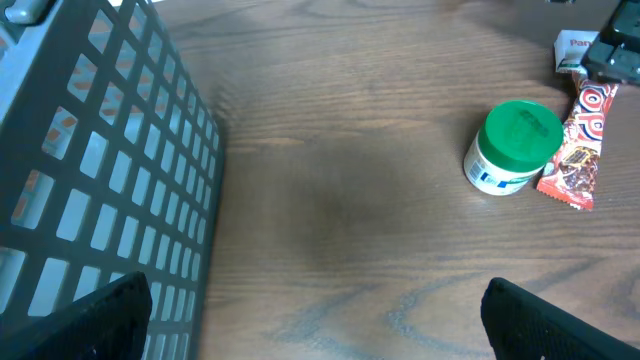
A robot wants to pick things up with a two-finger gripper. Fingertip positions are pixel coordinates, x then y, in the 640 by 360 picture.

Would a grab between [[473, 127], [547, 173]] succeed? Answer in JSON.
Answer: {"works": true}

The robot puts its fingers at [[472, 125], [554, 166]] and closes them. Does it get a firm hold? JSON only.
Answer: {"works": true}

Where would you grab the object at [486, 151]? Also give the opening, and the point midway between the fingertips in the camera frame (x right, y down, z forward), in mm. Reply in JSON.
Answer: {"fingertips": [[471, 123], [554, 171]], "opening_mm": 87, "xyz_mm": [184, -33, 316]}

